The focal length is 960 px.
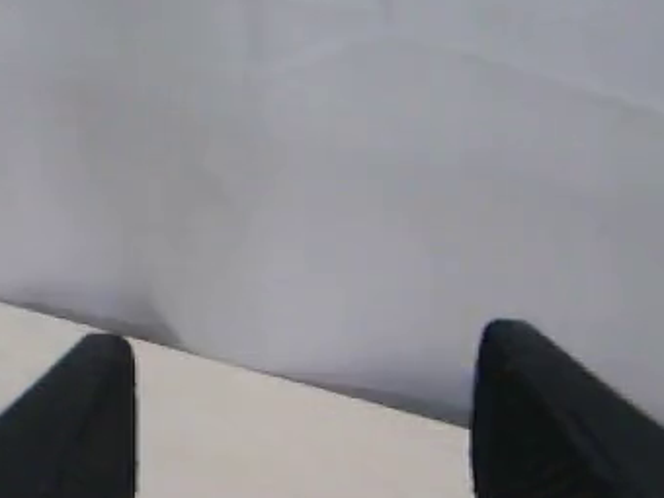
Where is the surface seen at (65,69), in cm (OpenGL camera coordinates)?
(-9.7, 6.5, -34.2)

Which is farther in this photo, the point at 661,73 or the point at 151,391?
the point at 151,391

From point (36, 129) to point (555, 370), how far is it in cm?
30.1

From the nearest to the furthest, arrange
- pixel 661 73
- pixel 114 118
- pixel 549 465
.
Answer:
pixel 549 465
pixel 661 73
pixel 114 118

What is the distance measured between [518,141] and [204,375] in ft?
0.58

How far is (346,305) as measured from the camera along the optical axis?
1.306 feet

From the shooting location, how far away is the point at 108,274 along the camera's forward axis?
41.4 cm

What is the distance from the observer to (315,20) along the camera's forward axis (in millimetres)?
309

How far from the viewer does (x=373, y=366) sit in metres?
0.42

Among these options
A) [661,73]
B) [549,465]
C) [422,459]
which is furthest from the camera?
[422,459]

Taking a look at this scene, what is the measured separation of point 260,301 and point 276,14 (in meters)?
0.14

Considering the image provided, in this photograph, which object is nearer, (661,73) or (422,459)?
(661,73)

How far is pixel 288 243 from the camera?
1.246ft

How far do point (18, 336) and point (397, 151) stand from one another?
0.640ft

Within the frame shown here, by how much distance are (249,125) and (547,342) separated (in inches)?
9.59

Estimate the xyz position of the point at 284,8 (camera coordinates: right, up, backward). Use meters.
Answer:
(-0.015, 0.078, -0.308)

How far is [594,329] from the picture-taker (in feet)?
1.25

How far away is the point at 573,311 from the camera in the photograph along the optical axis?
377mm

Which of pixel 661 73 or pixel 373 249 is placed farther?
pixel 373 249

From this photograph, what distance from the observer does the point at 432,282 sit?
38.0 centimetres

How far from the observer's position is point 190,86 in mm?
336

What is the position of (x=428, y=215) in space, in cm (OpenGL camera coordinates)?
(3.5, 1.2, -35.7)

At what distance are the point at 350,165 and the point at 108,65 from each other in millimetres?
94
